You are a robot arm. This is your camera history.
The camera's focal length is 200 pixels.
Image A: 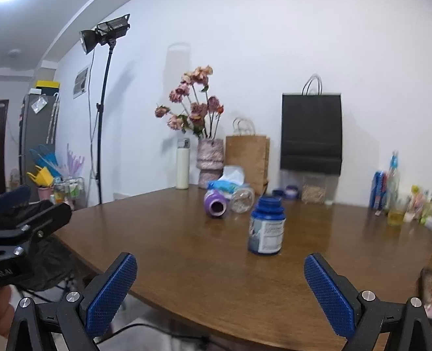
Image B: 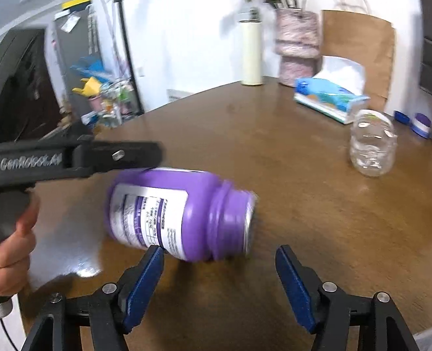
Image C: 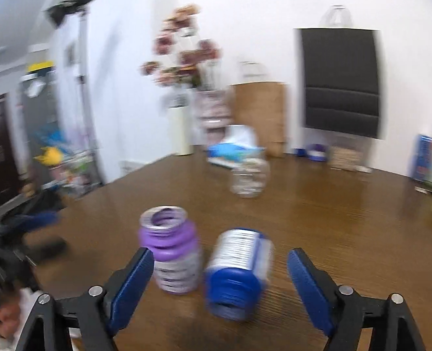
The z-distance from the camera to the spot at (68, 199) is 163.7 cm.
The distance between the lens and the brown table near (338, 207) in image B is 16.9 cm.
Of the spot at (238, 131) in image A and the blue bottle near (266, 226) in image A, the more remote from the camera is the spot at (238, 131) in image A.
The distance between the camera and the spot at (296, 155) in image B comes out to 24.1 cm.
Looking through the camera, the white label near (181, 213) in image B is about 10.7 cm away.
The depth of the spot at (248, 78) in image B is 51.3 cm.
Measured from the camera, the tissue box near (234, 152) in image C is 57.4 cm away.
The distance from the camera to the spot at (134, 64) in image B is 140.4 cm.
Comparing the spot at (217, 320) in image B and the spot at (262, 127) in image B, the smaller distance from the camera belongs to the spot at (217, 320) in image B.
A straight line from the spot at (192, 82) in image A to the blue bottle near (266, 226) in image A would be 76.0 cm long.
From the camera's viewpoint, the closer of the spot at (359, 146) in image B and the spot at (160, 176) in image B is the spot at (160, 176) in image B.
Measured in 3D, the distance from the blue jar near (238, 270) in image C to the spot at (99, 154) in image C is 183.0 cm.
